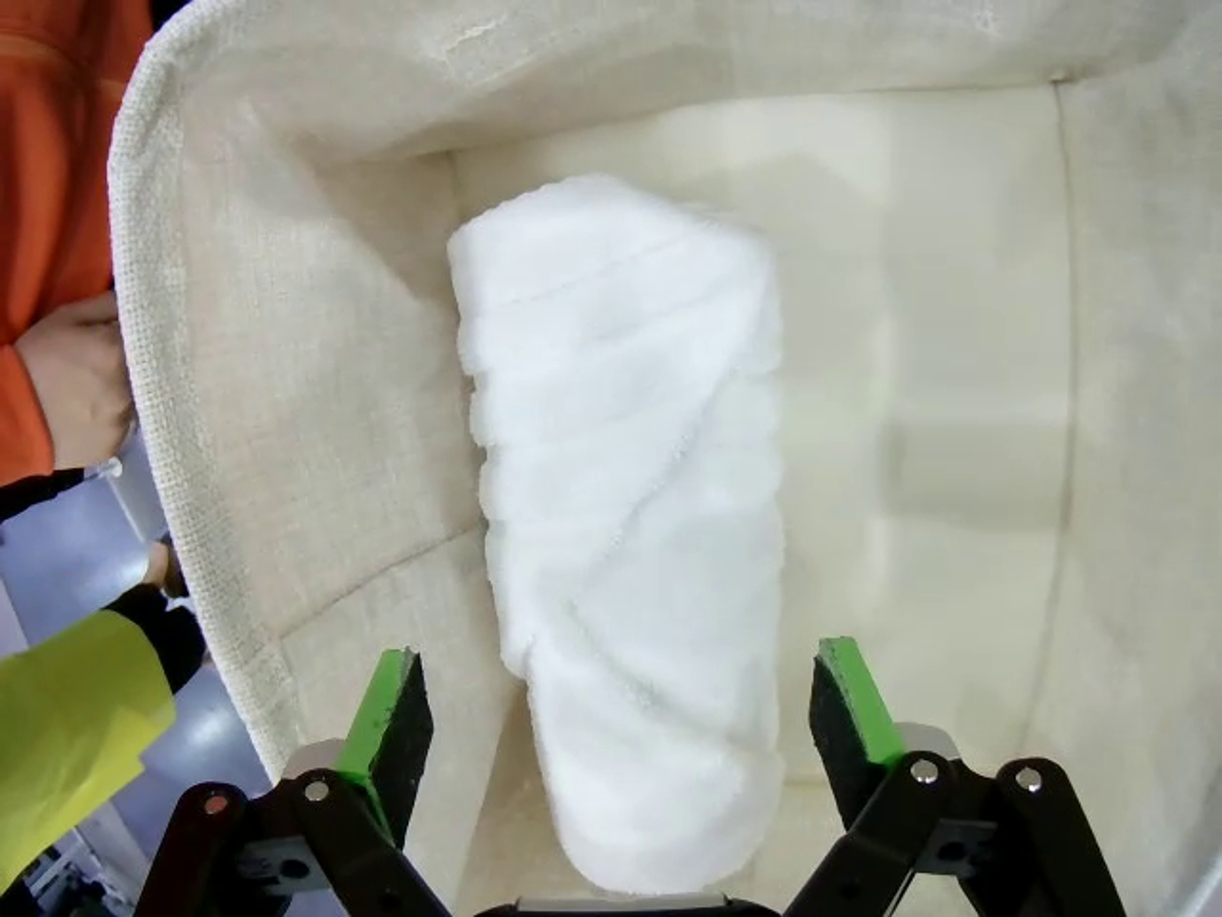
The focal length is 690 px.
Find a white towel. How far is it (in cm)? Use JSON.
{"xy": [621, 333], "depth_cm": 15.1}
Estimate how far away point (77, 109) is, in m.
0.246
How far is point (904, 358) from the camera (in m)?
0.199
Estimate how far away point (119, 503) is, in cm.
152.7
